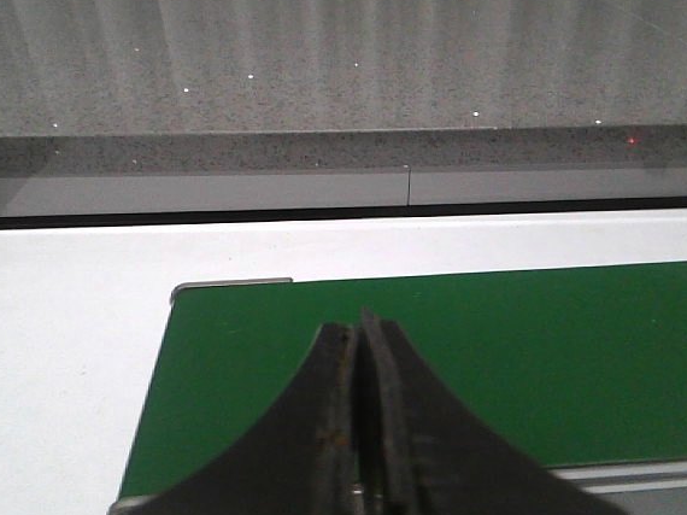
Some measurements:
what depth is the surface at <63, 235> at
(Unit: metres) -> 0.578 metres
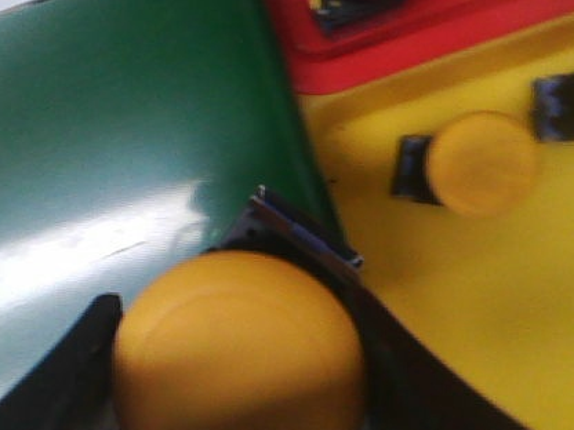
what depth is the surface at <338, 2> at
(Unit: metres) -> 0.271 metres
